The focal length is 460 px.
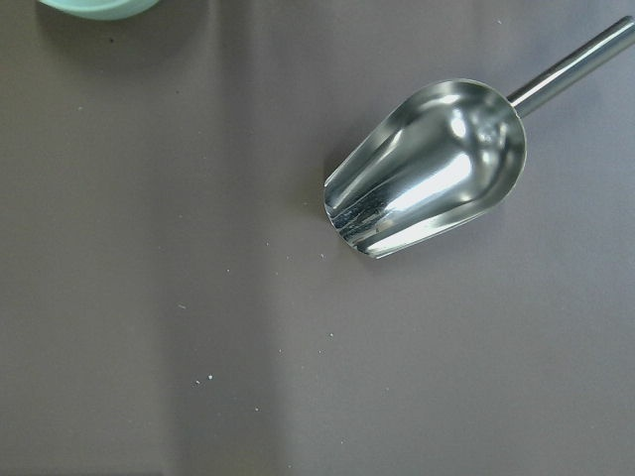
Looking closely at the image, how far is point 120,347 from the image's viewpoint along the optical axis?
1.201 ft

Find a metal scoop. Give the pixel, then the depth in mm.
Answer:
(433, 170), 330 mm

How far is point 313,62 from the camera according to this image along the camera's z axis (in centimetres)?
35.6

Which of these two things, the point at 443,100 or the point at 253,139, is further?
the point at 253,139

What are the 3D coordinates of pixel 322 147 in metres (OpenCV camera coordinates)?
(0.003, -0.070, 0.358)

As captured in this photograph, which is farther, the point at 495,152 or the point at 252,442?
the point at 252,442

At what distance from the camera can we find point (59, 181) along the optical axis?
363 mm

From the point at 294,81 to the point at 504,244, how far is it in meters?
0.207

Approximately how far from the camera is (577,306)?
0.358 metres

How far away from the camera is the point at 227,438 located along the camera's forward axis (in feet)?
1.203

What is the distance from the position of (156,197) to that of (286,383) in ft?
0.588

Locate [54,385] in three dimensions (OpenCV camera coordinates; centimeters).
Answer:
(-21.3, 12.0, 36.8)

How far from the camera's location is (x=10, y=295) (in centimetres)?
36.6

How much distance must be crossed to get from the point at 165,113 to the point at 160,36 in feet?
0.197

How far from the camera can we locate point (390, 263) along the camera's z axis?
1.182 ft

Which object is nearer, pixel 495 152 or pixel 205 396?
pixel 495 152

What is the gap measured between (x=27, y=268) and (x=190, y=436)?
0.615 feet

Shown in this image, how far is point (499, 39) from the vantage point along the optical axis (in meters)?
0.353
